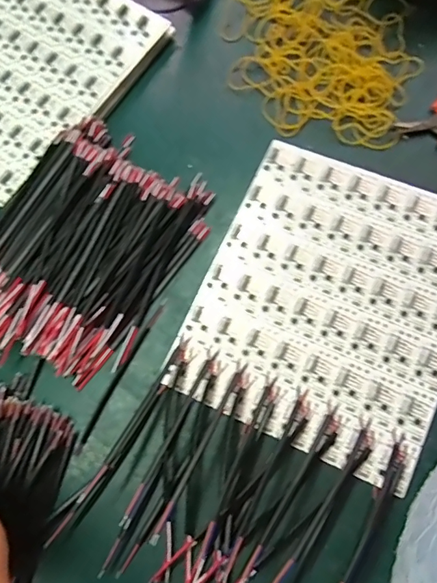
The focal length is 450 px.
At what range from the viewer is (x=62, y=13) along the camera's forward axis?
45.3cm

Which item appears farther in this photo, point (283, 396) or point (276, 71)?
point (276, 71)

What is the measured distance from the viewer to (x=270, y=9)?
446 mm

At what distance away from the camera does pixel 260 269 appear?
38.2cm

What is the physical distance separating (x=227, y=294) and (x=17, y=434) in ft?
0.655

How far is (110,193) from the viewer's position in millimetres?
385

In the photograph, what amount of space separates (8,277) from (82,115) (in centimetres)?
16.3

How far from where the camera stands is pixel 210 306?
37.7 cm

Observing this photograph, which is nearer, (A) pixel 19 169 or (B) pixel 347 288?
(B) pixel 347 288

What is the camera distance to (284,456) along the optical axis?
334 mm

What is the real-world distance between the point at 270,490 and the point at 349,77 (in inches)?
14.01

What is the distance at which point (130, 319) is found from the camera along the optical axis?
1.226 feet

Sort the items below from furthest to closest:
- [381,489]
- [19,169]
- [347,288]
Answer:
[19,169]
[347,288]
[381,489]

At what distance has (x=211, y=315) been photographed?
37.4 cm

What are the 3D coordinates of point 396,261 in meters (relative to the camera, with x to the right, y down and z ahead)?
(0.145, -0.024, 0.372)

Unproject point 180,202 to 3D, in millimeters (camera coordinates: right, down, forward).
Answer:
(-32, -75, 389)

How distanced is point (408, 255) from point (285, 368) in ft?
0.446

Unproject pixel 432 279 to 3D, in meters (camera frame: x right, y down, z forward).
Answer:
(0.171, -0.009, 0.365)

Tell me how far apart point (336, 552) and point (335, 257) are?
0.727ft

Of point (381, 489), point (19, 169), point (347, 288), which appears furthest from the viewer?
point (19, 169)

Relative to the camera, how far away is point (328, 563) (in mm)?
313

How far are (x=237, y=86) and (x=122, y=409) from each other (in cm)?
31.2
